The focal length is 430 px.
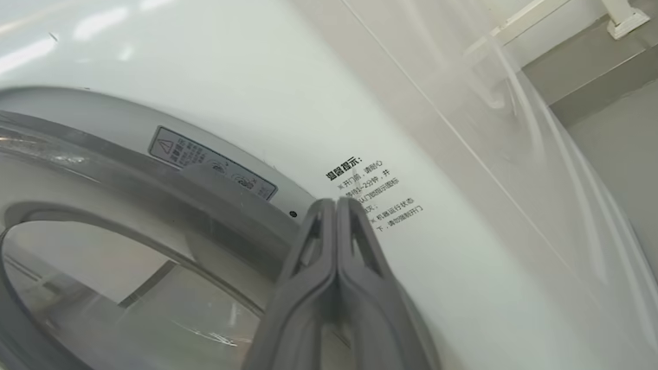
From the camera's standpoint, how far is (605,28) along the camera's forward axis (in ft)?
3.141

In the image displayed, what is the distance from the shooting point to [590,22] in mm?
977

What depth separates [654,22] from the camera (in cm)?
85.0

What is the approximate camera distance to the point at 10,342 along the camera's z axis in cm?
35.9
